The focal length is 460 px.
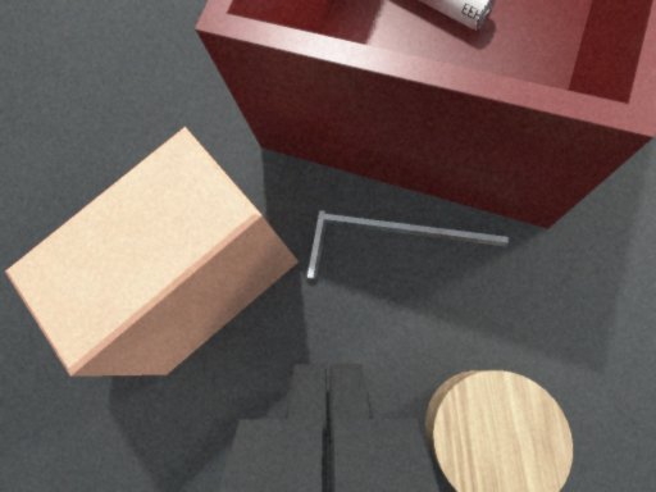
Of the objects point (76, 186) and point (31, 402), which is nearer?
point (31, 402)

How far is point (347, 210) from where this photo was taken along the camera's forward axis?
0.185 metres

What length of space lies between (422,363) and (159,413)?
0.099 metres

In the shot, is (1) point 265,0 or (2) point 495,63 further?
(2) point 495,63

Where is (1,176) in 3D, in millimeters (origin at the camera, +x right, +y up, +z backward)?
(-147, 31, -209)

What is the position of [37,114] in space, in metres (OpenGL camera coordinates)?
(-0.134, 0.061, -0.215)

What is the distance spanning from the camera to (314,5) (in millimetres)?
188

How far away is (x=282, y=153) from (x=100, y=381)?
0.377 ft

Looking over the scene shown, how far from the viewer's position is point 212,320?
6.46 inches

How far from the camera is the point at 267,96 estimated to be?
152 mm

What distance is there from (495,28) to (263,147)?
10.9cm

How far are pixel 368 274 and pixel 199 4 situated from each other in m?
0.153

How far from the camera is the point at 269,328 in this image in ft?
0.579

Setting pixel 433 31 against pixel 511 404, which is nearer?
pixel 511 404

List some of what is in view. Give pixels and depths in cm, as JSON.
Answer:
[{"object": "hex key", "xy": [390, 227], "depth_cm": 17.7}, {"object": "cylinder", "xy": [499, 433], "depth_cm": 13.2}, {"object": "block", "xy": [150, 267], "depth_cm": 12.5}]

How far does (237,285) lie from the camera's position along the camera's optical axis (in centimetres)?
15.5

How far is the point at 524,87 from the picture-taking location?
0.112 metres

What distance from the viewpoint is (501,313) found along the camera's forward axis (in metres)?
0.168
